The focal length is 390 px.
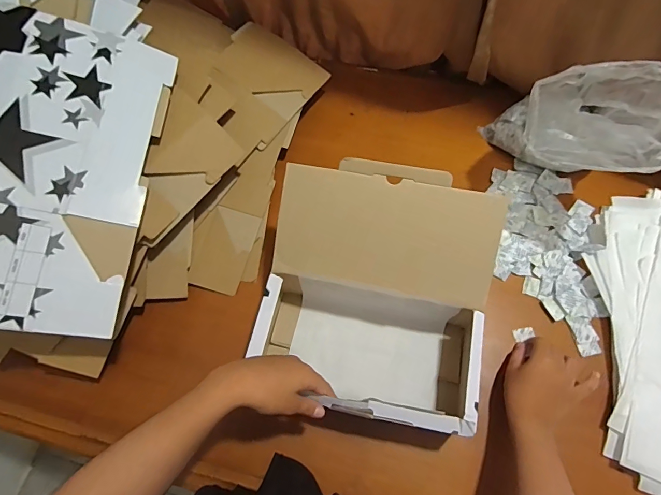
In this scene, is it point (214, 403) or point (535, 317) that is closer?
point (214, 403)

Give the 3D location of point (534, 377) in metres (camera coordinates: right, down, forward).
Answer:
(0.252, 0.161, 0.481)

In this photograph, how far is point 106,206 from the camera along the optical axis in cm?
50.8

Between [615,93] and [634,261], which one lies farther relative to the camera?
[634,261]

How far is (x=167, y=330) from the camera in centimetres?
59.0

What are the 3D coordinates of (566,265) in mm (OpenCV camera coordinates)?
(360, 28, 593)

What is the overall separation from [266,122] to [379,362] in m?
0.43

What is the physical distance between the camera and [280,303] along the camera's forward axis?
598 mm

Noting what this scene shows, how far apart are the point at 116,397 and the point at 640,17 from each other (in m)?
0.89

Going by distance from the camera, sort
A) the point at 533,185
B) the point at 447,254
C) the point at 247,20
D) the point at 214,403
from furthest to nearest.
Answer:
1. the point at 247,20
2. the point at 533,185
3. the point at 447,254
4. the point at 214,403

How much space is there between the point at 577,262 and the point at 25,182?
766mm

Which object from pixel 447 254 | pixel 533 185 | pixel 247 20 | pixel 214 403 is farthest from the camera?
pixel 247 20

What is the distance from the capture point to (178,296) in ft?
1.96

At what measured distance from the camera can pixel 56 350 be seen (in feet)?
1.71

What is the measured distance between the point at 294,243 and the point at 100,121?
1.010 ft

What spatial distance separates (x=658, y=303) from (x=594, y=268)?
0.287 feet

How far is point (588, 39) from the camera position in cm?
57.6

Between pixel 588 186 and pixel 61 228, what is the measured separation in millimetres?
793

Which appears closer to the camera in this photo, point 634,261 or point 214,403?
point 214,403

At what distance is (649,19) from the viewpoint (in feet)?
1.67

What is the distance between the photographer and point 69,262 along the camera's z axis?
0.48 metres

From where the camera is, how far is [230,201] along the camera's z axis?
0.64 m

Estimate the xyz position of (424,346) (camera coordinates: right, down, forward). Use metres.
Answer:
(0.137, 0.143, 0.565)
